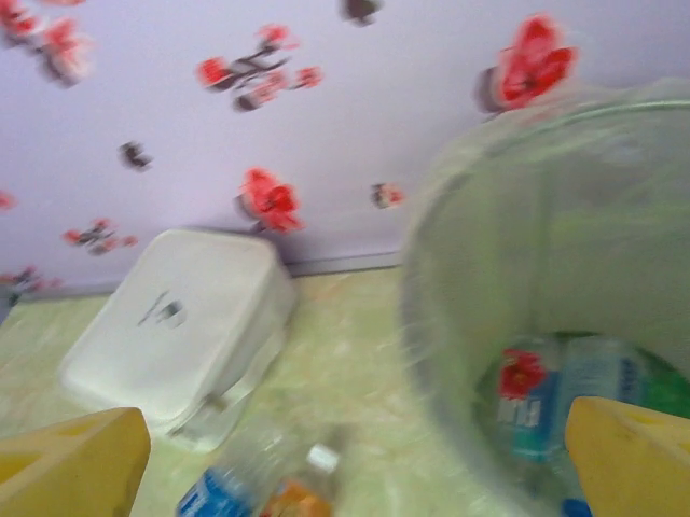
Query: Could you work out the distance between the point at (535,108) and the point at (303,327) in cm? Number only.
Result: 39.4
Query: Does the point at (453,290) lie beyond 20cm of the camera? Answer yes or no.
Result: yes
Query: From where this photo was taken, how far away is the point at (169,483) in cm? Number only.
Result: 48.1
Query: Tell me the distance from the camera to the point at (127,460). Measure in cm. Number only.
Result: 8.7
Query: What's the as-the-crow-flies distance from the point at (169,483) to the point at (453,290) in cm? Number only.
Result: 41.7
